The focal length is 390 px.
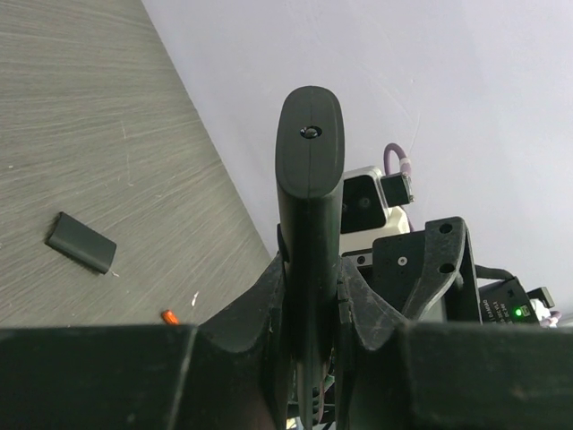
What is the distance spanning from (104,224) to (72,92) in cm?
16.1

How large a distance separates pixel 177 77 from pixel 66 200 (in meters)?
0.396

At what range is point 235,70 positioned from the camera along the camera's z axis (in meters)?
0.725

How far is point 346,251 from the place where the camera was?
280 millimetres

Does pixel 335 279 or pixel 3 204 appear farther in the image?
pixel 3 204

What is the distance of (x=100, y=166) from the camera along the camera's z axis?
0.458 metres

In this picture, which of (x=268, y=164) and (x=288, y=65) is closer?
(x=288, y=65)

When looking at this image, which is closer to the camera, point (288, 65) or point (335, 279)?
point (335, 279)

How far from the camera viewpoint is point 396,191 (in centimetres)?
27.1

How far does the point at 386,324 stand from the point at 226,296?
53.7cm

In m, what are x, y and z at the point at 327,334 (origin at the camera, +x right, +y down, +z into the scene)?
(0.011, 0.033, 0.106)

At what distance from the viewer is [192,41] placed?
28.43 inches

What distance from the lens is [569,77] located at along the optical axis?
62.4 centimetres

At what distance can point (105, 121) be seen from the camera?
0.493 metres

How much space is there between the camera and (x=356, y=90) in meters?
0.700

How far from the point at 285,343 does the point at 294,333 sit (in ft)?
0.037

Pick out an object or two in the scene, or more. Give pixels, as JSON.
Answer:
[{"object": "orange-red battery", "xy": [169, 316]}]

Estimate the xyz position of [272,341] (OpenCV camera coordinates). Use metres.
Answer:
(-0.003, 0.025, 0.075)
